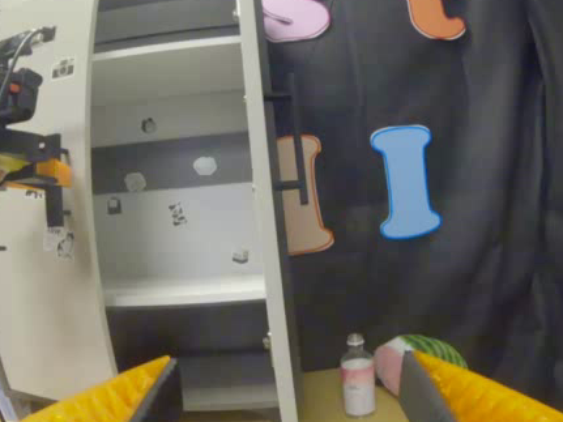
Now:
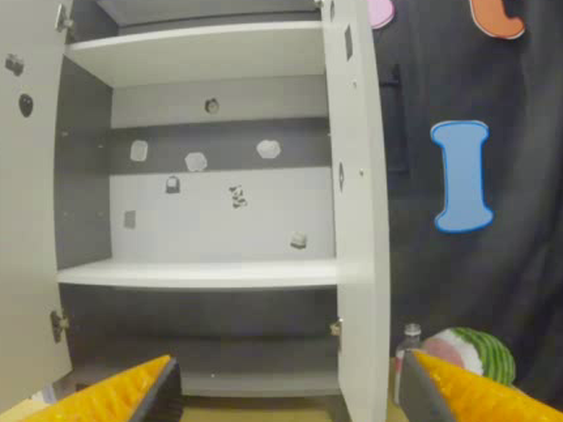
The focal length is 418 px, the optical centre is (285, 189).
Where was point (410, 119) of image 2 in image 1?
[350, 127]
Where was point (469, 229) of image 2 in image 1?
[416, 234]
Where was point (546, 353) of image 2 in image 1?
[509, 355]
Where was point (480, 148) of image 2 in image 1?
[423, 152]
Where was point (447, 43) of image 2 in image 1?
[385, 48]
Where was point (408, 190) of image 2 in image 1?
[353, 199]
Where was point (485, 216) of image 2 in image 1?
[432, 220]
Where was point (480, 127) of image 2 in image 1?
[421, 131]
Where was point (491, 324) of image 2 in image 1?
[445, 329]
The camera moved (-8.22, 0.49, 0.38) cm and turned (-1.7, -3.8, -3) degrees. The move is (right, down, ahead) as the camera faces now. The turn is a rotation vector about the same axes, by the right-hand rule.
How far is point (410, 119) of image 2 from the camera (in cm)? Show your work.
Match in image 1: (350, 127)
Lens distortion: too large to triangulate
Depth ~ 105.9 cm
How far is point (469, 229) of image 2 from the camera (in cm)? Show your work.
Match in image 1: (416, 234)
Lens distortion: too large to triangulate
Depth ~ 105.6 cm
